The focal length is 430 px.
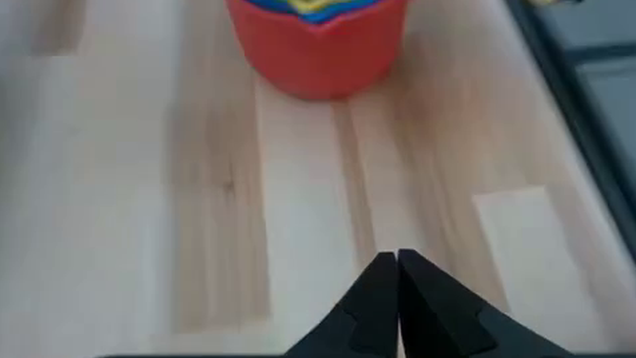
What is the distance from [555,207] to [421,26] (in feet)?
0.39

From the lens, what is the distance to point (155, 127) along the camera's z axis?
8.10 inches

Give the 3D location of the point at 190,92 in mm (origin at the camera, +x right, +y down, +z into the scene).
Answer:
(-61, -41, 215)

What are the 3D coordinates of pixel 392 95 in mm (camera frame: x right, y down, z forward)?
(36, -40, 207)

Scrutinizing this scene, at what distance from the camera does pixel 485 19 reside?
23.2 cm

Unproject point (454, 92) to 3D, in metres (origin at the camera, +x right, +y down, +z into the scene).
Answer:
(0.067, -0.042, 0.206)

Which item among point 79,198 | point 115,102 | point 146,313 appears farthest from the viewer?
point 115,102

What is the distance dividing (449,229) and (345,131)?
6.4 centimetres

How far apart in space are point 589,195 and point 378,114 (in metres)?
0.10

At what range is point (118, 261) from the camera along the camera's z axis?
0.17 metres

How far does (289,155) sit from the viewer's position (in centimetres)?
19.3

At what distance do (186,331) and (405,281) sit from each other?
4.00 inches

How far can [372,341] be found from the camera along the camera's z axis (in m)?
0.06

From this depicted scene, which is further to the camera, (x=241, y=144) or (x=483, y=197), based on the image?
(x=241, y=144)

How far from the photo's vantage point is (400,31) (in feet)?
0.64

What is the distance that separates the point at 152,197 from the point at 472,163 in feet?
0.45

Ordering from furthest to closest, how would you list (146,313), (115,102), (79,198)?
(115,102), (79,198), (146,313)

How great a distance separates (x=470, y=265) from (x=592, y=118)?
98mm

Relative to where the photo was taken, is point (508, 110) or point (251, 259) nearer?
point (251, 259)

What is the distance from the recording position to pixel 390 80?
212 mm

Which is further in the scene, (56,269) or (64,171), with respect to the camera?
(64,171)

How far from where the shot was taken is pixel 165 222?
0.18m

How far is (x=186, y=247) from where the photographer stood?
0.570 feet
